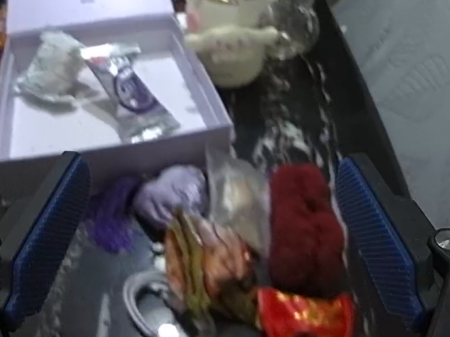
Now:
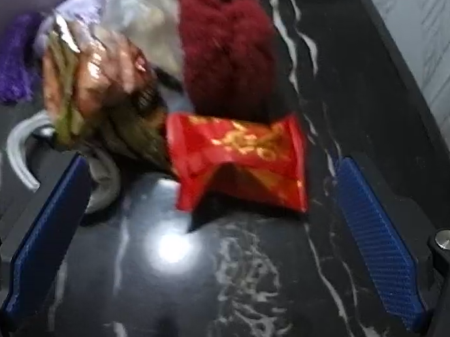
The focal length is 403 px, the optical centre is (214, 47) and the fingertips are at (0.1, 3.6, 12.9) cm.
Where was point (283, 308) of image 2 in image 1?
out of view
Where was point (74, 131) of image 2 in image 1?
[203, 308]
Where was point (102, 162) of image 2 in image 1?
[205, 317]
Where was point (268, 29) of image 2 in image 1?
[342, 236]
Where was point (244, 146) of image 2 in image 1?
[316, 319]
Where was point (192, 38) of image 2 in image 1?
[289, 243]
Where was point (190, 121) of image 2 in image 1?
[277, 297]
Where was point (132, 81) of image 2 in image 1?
[242, 270]
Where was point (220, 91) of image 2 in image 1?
[303, 281]
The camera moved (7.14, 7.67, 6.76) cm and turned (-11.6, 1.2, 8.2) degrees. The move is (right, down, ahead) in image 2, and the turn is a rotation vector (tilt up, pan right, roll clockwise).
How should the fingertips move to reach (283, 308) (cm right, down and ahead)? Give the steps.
In image 1: out of view, so can't triangulate
Depth by eye ~ 15.2 cm
Right of the camera ~ 3.1 cm
Down from the camera ~ 11.8 cm
Offset = (right, down, depth) - fingertips = (3.1, 11.8, 15.2) - (0.1, 3.6, 12.9) = (3.0, 8.2, 2.3) cm
Is that point where the fingertips would close? no
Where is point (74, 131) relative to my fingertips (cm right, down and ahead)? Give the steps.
In image 1: (203, 308)
Lens distortion: too large to triangulate
Depth by eye ~ 17.3 cm
Right of the camera ~ -6.4 cm
Down from the camera ~ 3.8 cm
Offset = (right, down, depth) - fingertips = (-6.4, 3.8, 17.3) - (0.1, 3.6, 12.9) = (-6.5, 0.2, 4.4) cm
Is that point where the fingertips would close? no
